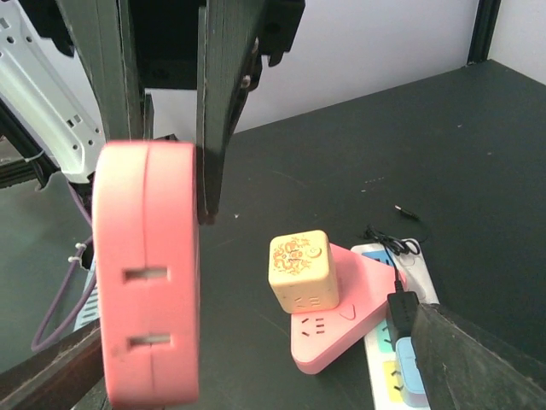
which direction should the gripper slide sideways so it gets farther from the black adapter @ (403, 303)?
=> Left.
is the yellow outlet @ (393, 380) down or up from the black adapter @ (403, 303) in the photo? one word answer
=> Down.
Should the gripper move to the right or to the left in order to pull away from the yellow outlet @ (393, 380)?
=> Left.
